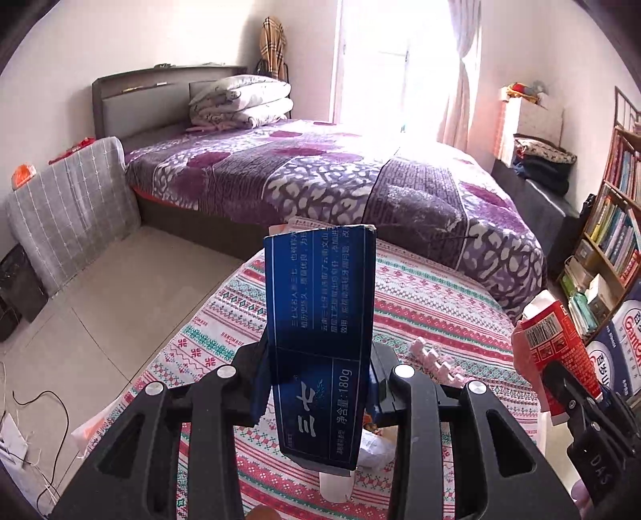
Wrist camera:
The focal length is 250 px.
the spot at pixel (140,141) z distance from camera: 1111 mm
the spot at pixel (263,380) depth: 82 mm
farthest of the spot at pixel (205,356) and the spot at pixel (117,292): the spot at pixel (117,292)
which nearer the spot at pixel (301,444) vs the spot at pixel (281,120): the spot at pixel (301,444)
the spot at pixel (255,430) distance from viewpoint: 240 mm
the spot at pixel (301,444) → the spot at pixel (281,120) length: 2155 mm
